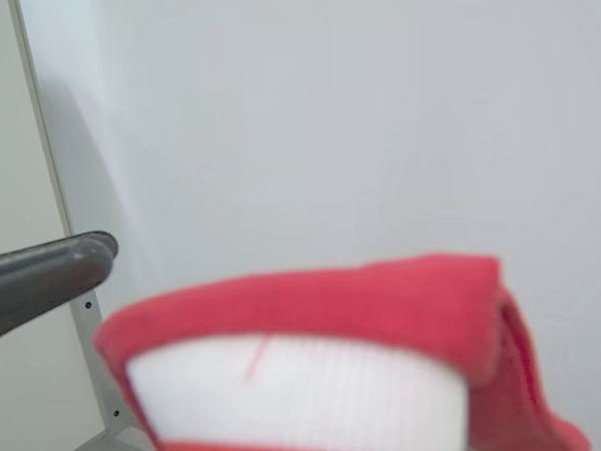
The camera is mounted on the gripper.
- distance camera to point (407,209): 64.8 cm
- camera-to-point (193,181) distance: 76.4 cm
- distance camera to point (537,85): 52.9 cm
